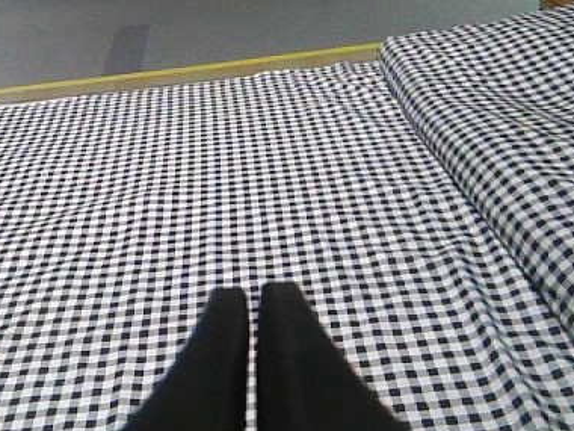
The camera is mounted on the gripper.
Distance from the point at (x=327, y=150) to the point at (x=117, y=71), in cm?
Roughly 205.2cm.
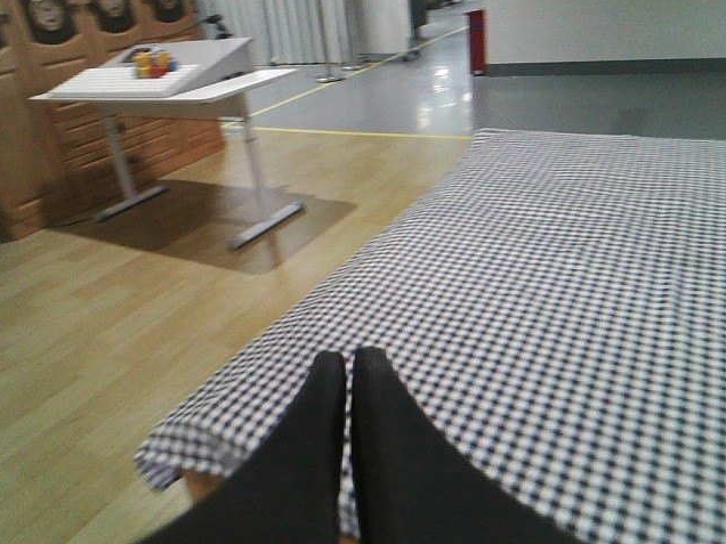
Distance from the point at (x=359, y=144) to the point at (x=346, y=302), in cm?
Roughly 278.1cm.
